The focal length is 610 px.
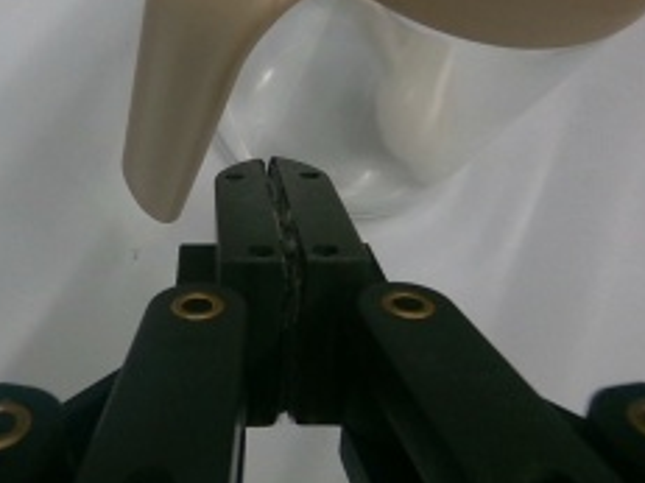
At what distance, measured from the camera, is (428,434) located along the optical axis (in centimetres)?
6.1

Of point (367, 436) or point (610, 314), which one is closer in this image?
point (367, 436)

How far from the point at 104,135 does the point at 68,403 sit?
10.1 centimetres

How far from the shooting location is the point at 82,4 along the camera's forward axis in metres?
0.164

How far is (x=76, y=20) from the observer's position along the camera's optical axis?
0.161 m

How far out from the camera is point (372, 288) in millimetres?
82

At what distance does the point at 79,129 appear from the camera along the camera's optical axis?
0.150 m

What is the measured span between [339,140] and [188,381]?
12.3 centimetres

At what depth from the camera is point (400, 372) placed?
6.6 cm

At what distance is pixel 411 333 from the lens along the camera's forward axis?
2.89 inches

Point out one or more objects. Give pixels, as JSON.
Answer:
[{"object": "glass wall", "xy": [386, 107]}]

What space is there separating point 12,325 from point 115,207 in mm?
38

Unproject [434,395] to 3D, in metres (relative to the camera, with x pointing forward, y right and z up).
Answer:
(0.064, 0.011, -0.015)

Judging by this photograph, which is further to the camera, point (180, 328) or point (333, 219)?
point (333, 219)

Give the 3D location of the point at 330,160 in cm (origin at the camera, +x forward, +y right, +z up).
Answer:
(17.3, 0.2, 2.3)

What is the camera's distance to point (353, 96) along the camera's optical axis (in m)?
0.183

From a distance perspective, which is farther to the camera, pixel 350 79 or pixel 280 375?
pixel 350 79
